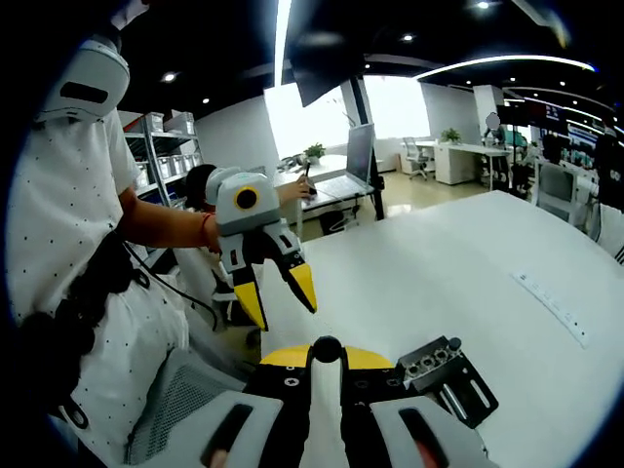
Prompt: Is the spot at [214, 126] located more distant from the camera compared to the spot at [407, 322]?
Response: Yes

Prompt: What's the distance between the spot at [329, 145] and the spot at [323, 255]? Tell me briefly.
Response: Approximately 4.13m.

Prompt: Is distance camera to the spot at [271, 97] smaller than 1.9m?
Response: No

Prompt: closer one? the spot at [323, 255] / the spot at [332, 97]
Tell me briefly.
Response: The spot at [323, 255].

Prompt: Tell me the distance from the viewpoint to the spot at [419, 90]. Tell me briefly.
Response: Close to 3.57m.

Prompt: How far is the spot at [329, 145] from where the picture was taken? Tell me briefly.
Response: Close to 4.08m.

